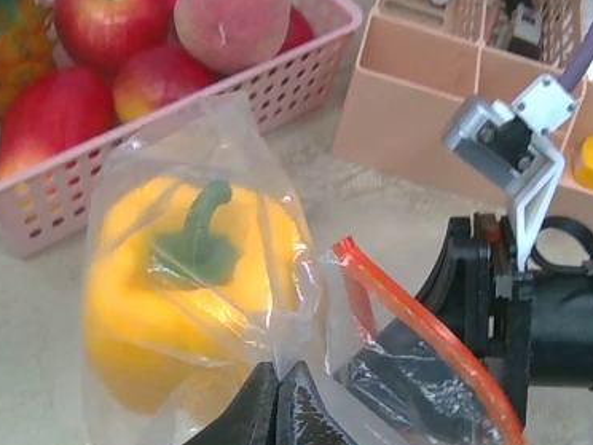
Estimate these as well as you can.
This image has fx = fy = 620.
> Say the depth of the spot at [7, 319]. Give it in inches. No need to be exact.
I'd say 15 inches.
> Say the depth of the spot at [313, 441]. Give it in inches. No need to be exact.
I'd say 4 inches.
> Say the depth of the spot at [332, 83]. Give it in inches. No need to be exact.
I'd say 19 inches.
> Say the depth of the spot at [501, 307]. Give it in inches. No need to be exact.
I'd say 10 inches.
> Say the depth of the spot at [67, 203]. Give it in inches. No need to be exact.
I'd say 15 inches.
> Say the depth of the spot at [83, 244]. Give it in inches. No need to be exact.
I'd say 16 inches.
